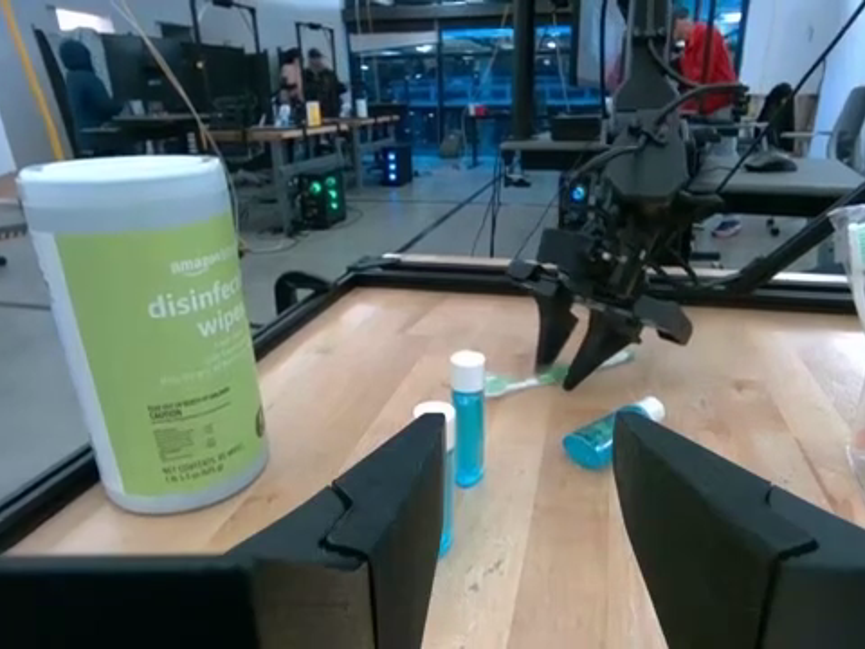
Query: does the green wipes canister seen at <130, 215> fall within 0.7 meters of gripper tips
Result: yep
